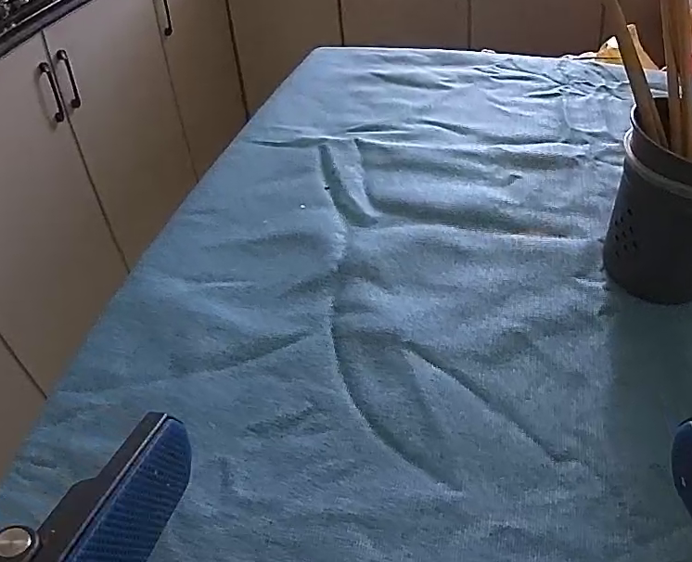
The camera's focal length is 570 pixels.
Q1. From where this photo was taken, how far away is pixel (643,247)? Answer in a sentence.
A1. The camera is 29.2 cm from pixel (643,247).

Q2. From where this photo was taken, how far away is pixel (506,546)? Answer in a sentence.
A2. The camera is 22.0 cm from pixel (506,546).

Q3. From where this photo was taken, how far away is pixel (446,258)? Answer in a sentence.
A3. The camera is 35.7 cm from pixel (446,258).

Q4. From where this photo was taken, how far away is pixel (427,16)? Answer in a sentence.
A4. The camera is 145.9 cm from pixel (427,16).

